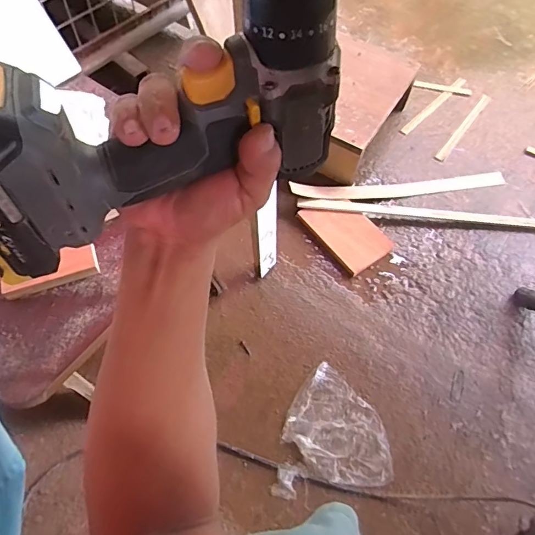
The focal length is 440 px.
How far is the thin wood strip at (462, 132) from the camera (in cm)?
120.7
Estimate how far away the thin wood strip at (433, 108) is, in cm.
122.9
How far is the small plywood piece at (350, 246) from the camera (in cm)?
99.9
